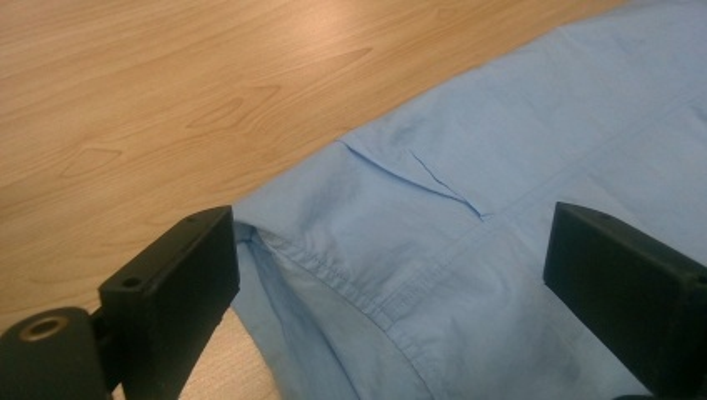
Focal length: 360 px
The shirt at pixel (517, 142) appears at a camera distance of 21.3 cm.
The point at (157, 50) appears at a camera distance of 23.9 cm.
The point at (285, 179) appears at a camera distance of 17.2 cm.
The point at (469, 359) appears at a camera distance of 14.8 cm.
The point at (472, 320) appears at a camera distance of 15.4 cm.
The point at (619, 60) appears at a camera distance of 25.5 cm.
